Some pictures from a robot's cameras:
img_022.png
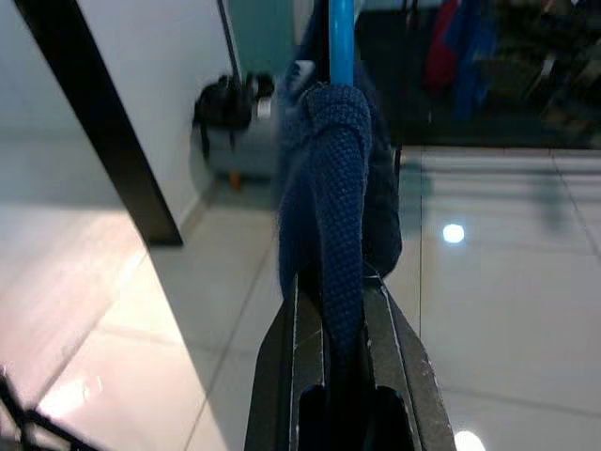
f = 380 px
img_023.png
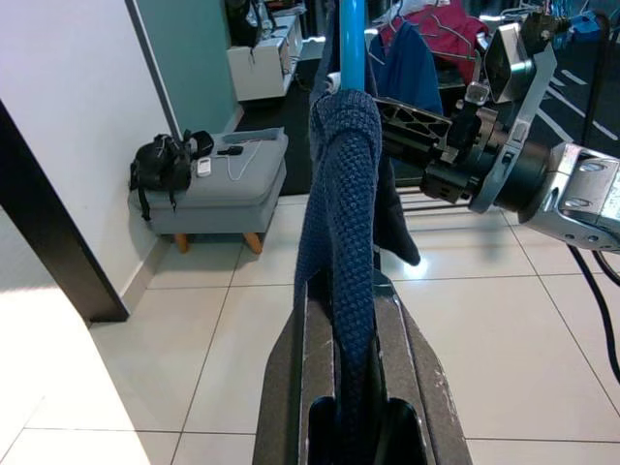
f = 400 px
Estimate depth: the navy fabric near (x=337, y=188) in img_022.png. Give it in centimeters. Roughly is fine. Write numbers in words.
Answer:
eight centimetres
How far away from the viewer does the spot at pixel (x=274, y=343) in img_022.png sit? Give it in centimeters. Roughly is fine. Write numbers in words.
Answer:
seven centimetres
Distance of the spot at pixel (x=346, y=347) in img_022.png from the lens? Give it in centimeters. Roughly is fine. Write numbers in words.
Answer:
seven centimetres
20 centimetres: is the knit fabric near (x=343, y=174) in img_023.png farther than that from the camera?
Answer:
no
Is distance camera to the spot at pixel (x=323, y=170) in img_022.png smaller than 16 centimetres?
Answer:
yes
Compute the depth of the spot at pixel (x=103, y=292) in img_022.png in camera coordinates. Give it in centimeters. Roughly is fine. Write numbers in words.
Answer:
one hundred seventeen centimetres
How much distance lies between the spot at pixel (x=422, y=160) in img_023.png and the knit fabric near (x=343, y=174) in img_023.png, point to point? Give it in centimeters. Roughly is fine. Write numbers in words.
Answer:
nineteen centimetres
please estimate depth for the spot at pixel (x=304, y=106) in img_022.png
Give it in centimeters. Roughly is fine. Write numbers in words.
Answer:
nine centimetres
